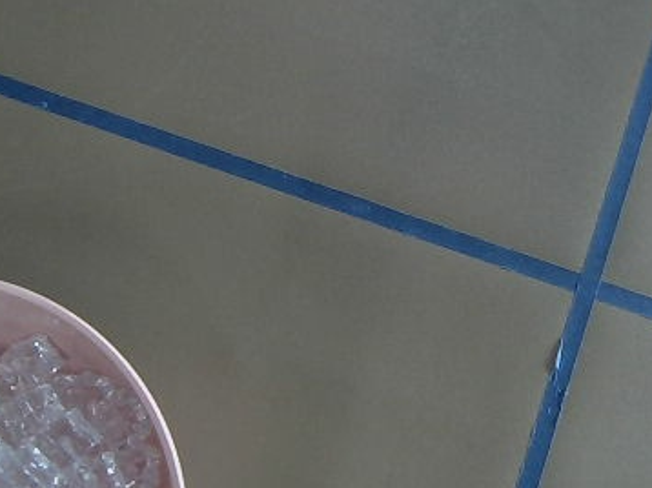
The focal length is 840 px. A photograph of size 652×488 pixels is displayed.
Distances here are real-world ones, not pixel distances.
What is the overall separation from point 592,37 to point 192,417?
0.936 ft

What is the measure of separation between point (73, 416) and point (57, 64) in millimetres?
184

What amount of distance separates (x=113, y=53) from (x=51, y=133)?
0.052 meters

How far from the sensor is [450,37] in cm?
44.1

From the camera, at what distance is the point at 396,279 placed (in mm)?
422

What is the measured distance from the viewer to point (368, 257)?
424 millimetres

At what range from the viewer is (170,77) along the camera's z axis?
1.448 ft

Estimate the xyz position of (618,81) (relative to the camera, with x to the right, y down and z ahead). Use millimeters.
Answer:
(155, -86, 435)

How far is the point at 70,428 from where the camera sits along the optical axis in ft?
1.222

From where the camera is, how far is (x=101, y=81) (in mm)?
442

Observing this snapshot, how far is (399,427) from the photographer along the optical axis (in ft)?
1.347

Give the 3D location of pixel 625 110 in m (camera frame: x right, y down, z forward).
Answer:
(0.158, -0.071, 0.432)

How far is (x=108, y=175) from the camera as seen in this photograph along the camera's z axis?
0.434 metres

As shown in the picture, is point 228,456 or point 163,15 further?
point 163,15

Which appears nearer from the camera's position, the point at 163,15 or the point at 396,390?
the point at 396,390

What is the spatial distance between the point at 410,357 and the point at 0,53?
26.3 centimetres

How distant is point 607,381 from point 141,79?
0.928 ft

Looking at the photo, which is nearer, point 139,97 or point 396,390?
point 396,390

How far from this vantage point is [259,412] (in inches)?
16.28

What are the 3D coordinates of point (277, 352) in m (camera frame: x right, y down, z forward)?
(-0.024, 0.053, 0.418)

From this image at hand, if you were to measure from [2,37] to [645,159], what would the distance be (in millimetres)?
341
